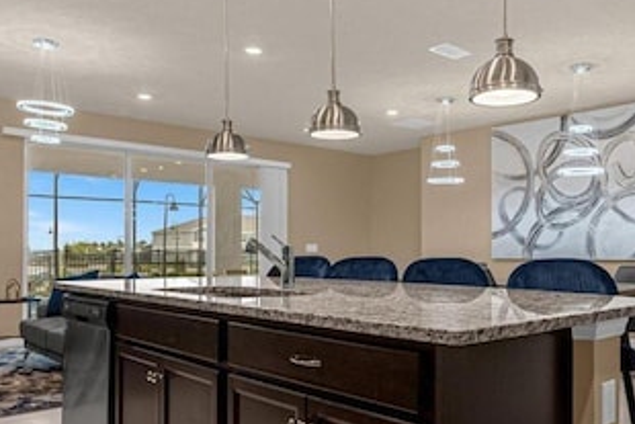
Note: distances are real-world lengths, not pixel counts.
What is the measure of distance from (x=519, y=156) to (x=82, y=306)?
5896mm

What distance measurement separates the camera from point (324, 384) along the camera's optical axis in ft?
4.93

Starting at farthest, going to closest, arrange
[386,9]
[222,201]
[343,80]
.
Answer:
[222,201], [343,80], [386,9]

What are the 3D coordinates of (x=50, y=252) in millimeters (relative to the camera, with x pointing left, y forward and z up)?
(3024, 7555, -501)

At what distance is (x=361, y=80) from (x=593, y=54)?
2230mm

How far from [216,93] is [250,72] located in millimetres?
948

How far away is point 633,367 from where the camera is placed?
1.99m

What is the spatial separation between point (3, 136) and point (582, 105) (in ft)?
21.1

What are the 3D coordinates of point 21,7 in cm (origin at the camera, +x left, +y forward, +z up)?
(197, 458, 138)

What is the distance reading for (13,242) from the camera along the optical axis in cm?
724

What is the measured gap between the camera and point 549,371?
1516 millimetres

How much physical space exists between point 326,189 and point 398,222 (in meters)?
1.32

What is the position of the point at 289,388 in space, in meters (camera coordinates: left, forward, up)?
(0.07, 1.63, -0.48)

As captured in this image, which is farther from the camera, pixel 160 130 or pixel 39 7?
pixel 160 130

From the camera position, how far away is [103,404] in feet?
8.73

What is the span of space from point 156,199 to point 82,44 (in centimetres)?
334

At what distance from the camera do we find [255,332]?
5.84 ft

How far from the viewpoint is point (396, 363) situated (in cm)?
132

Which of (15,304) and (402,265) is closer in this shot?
(15,304)

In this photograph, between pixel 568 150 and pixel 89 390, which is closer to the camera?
pixel 89 390

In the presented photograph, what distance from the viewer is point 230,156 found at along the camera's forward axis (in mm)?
3596

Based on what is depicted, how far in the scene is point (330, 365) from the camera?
1489mm

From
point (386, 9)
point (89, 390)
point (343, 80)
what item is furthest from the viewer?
point (343, 80)
